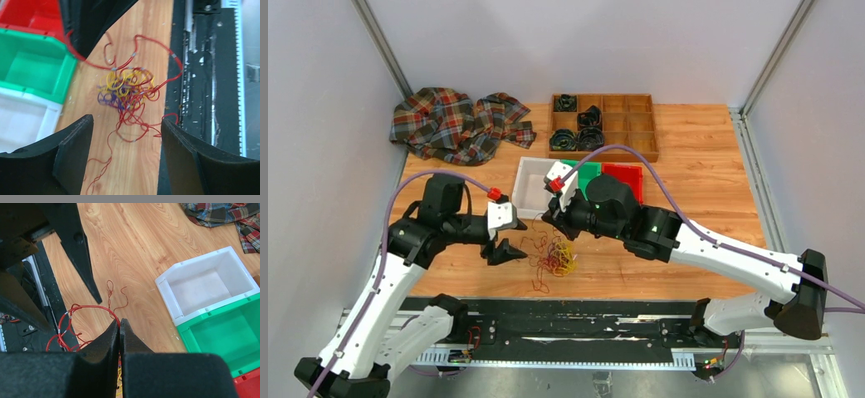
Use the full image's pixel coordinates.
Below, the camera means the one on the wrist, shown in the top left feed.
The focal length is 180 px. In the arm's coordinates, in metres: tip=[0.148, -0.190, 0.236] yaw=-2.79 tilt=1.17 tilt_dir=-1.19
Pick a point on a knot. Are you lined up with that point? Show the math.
Knot: at (126, 87)
Where the gripper would land if lowered vertically: (136, 140)
Error right in the image ≈ -0.021 m
Error up in the image ≈ 0.112 m
Image right, in the arm's axes = (cos(yaw), sin(yaw)) = (cos(-2.79), sin(-2.79)) = (-0.939, -0.344)
Image up, in the arm's axes = (-sin(yaw), cos(yaw)) = (0.344, -0.939)
Move = error right × image right + error up × image up = -0.021 × (-0.939, -0.344) + 0.112 × (0.344, -0.939) = (0.058, -0.098) m
New position = tip + move = (0.148, -0.190) + (0.058, -0.098) = (0.206, -0.288) m
Length of the move = √(0.058² + (-0.098)²) = 0.114 m
Lined up (within 0.02 m)? 0.114 ≥ 0.02, so no
